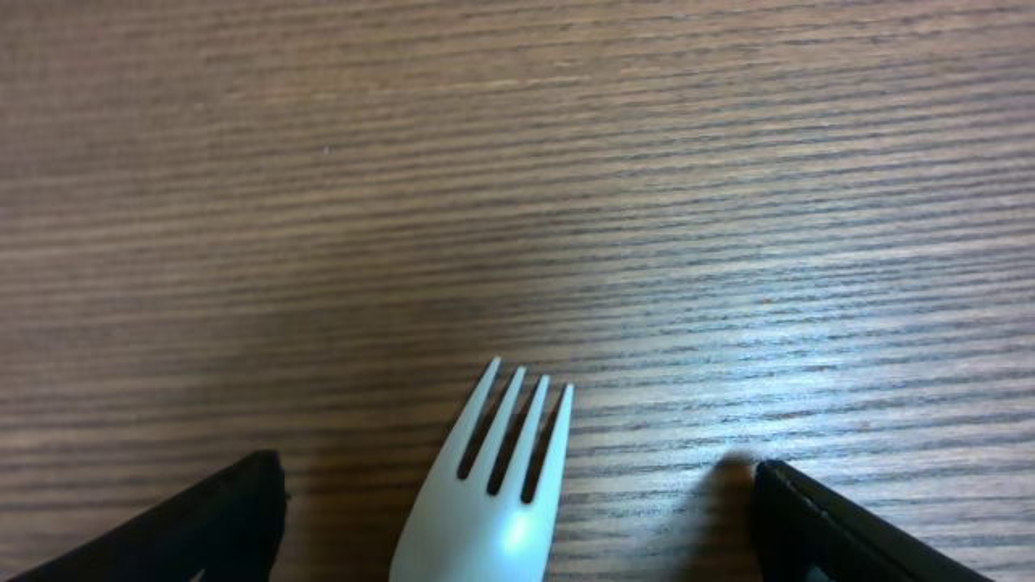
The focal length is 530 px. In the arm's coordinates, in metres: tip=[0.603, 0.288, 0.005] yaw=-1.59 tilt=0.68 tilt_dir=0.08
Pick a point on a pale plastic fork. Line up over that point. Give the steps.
Pale plastic fork: at (476, 539)
Going straight down, the gripper lands at: (516, 474)
Error right in the image ≈ -0.007 m
Error up in the image ≈ -0.011 m
Image right, in the arm's axes = (cos(yaw), sin(yaw)) = (cos(-1.59), sin(-1.59)) = (-0.019, -1.000)
Image up, in the arm's axes = (-sin(yaw), cos(yaw)) = (1.000, -0.019)
Move = error right · image right + error up · image up = -0.007 · (-0.019, -1.000) + (-0.011) · (1.000, -0.019) = (-0.011, 0.007) m
New position = tip + move = (0.603, 0.288) + (-0.011, 0.007) = (0.592, 0.295) m
Distance to move = √((-0.011)² + 0.007²) = 0.013 m
Lined up before moving (within 0.02 m)? 0.013 < 0.02, so yes
